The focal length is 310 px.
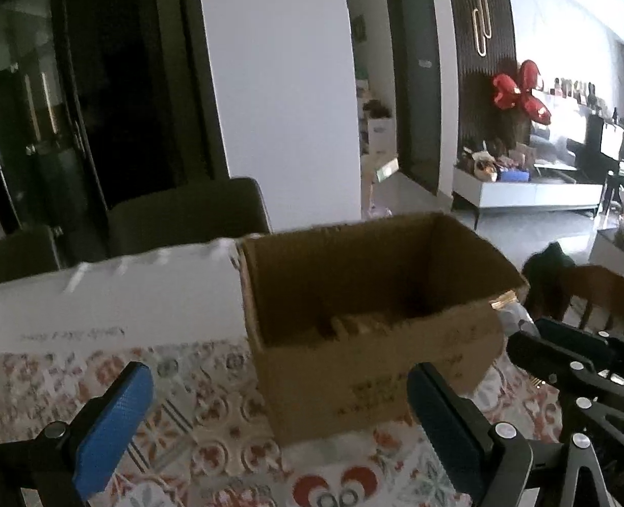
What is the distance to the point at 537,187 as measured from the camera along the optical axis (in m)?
2.068

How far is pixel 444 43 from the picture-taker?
1.957 m

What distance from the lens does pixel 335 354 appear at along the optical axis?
0.641 ft

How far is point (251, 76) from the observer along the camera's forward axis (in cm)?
113.3

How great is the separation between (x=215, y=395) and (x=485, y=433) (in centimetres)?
31.9

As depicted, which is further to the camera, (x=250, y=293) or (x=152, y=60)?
(x=152, y=60)

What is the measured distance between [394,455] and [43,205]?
1.939 metres

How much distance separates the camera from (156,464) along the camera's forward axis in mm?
236

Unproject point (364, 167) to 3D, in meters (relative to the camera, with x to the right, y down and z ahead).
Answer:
(0.341, -0.555, 1.949)

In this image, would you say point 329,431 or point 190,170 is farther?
point 190,170

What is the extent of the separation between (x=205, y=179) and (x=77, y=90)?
845 millimetres

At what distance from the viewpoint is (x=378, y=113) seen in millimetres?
3448

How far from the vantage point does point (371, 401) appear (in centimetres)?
24.3

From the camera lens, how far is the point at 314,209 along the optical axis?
59.03 inches

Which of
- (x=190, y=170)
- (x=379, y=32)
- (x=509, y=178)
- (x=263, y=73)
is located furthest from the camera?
(x=379, y=32)

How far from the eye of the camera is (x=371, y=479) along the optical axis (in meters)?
0.229

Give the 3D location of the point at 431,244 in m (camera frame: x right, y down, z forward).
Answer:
(0.142, -0.013, 0.355)

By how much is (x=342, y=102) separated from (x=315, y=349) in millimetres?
1303

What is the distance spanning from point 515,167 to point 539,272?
84.04 inches

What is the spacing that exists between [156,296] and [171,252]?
0.156 meters

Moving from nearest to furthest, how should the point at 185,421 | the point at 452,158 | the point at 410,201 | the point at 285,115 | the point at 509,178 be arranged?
the point at 185,421
the point at 285,115
the point at 509,178
the point at 452,158
the point at 410,201

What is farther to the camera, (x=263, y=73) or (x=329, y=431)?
(x=263, y=73)

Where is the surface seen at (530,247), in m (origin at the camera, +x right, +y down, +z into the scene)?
(1.665, -0.077, 1.962)
